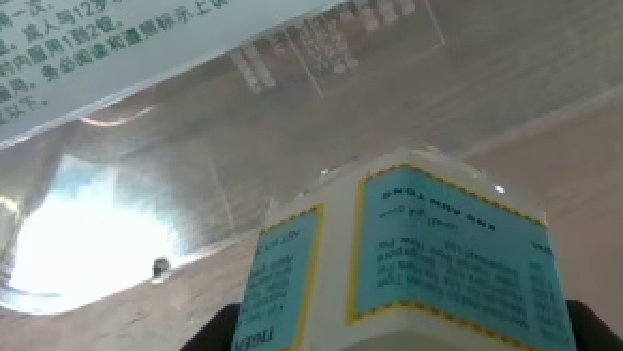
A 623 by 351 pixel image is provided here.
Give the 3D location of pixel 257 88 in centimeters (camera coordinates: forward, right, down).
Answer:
(15.5, -1.1, -1.9)

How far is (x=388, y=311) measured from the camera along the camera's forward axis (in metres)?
0.070

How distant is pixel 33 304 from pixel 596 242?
0.488ft

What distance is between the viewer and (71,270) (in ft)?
0.614

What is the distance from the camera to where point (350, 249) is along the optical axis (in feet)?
0.259

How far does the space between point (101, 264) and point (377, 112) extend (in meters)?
0.081

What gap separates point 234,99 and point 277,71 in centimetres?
1.2

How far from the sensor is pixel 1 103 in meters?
0.093

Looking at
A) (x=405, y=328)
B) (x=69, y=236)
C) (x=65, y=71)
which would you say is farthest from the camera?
(x=69, y=236)

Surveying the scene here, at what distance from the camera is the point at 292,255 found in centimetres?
8.5

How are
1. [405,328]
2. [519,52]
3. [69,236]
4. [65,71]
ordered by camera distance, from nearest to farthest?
[405,328] < [65,71] < [519,52] < [69,236]

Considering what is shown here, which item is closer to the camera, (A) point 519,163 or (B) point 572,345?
(B) point 572,345

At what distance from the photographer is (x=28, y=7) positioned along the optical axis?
8.5 cm

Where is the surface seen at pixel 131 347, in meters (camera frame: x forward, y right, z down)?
(0.206, -0.048, 0.046)

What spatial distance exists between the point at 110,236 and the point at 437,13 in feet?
0.316

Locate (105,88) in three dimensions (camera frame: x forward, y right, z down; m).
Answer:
(0.092, -0.026, -0.011)

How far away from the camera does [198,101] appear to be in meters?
0.157

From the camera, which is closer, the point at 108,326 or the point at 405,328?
the point at 405,328

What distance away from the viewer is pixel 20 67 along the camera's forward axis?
0.090 meters

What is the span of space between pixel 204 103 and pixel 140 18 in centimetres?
7.2

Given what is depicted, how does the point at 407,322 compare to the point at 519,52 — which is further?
the point at 519,52

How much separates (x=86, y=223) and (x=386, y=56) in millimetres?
83

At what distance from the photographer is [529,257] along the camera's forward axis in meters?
0.082
